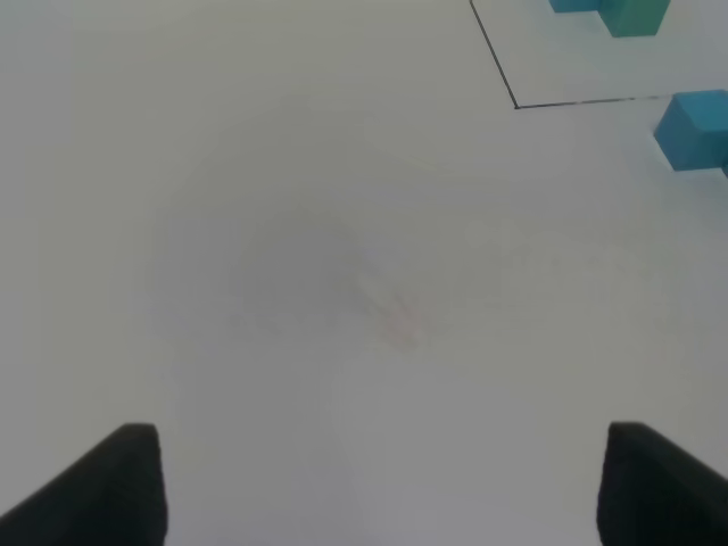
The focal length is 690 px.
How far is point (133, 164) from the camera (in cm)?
45.8
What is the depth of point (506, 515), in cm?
34.6
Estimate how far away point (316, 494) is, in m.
0.343
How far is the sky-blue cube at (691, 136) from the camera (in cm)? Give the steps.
Physical size ≈ 5.5 cm
Endpoints: (691, 92), (691, 170)
Apparent size = 170 - 92 = 78 px
Depth = focal length × physical size / apparent size = 690 × 5.5 / 78 = 48.7 cm
